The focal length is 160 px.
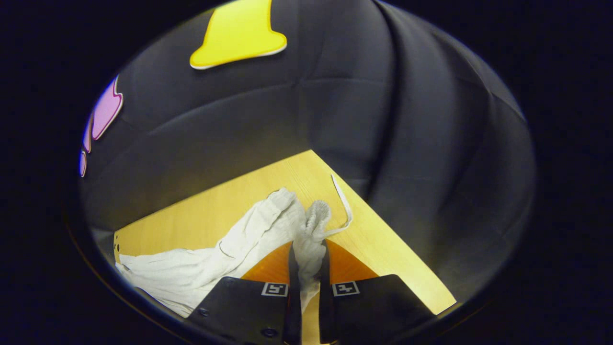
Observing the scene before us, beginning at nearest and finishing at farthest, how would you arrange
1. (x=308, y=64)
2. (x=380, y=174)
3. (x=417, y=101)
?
(x=308, y=64) → (x=417, y=101) → (x=380, y=174)

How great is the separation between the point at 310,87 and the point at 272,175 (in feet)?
0.843

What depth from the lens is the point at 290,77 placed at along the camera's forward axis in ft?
0.761

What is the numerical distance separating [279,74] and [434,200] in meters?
0.522

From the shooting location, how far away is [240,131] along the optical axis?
0.923ft

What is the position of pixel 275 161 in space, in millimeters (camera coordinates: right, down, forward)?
(-86, -47, 408)

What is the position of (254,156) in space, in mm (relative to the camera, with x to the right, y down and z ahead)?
(-132, -55, 360)

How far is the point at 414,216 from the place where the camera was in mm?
381

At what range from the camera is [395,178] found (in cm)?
40.9

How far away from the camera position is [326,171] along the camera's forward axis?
0.371 m

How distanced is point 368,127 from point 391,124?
7.8 centimetres

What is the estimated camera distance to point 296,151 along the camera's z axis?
1.340 feet

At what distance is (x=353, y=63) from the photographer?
0.245 meters

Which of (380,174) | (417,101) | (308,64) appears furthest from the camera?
(380,174)

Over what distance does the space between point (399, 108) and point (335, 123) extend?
0.631ft

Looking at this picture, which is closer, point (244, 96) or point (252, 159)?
point (244, 96)

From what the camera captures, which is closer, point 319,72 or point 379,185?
point 319,72

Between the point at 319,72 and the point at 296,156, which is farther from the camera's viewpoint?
the point at 296,156

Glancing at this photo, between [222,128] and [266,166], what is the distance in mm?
190

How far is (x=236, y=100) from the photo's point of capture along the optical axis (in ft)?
0.740

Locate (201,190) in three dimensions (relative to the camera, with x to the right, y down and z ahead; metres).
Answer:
(-0.312, 0.049, 0.371)

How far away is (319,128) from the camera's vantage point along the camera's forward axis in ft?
1.225

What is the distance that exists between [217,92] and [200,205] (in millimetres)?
335
